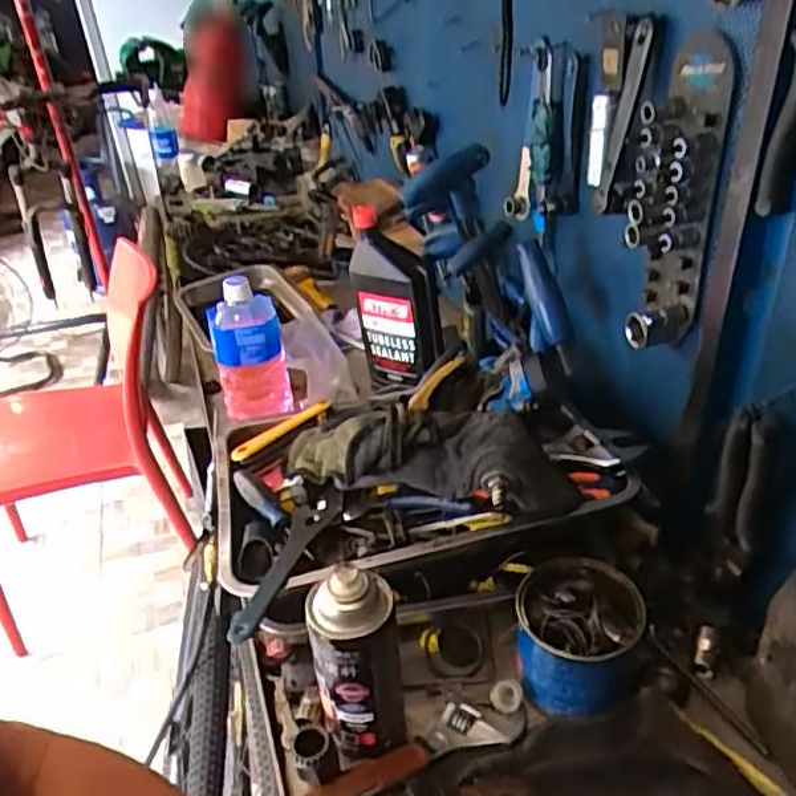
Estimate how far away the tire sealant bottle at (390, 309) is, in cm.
97.6
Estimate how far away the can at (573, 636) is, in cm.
63.5
